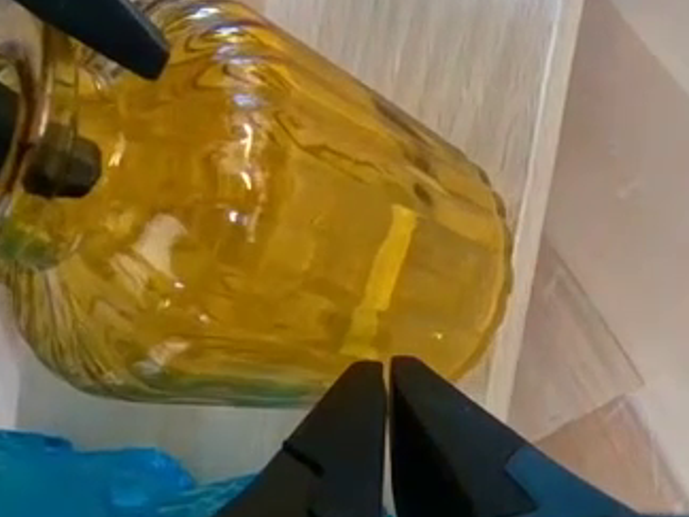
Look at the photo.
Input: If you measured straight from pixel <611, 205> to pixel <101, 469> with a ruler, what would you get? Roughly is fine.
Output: about 16 centimeters
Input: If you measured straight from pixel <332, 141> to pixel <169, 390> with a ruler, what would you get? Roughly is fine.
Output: about 4 centimeters
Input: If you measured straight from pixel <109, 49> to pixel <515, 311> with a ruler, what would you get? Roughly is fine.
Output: about 10 centimeters
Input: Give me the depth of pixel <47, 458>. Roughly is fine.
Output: about 19 centimeters
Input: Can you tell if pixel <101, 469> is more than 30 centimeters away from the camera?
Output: nope
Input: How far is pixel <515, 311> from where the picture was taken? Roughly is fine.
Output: about 15 centimeters
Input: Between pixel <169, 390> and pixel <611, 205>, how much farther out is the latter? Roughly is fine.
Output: about 8 centimeters
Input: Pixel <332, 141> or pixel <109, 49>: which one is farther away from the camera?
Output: pixel <332, 141>
